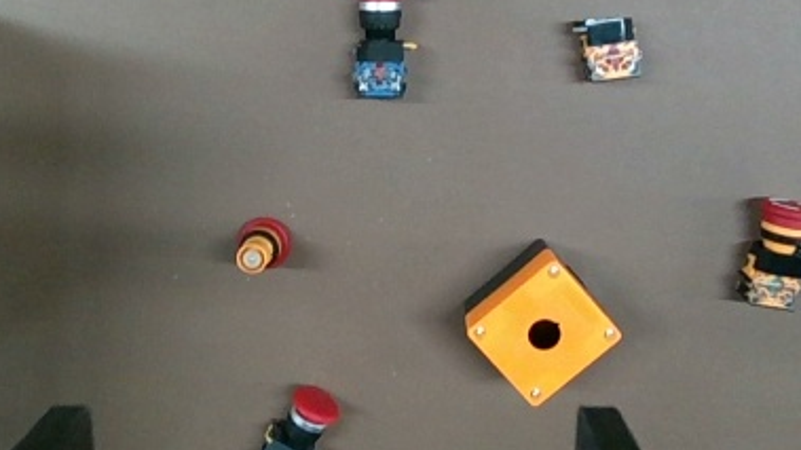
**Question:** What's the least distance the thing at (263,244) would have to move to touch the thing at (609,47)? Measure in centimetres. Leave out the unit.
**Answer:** 23.7

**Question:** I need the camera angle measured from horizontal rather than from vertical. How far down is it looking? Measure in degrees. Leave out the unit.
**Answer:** 77

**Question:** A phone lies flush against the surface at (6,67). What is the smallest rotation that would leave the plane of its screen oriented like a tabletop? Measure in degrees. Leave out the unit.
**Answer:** 0

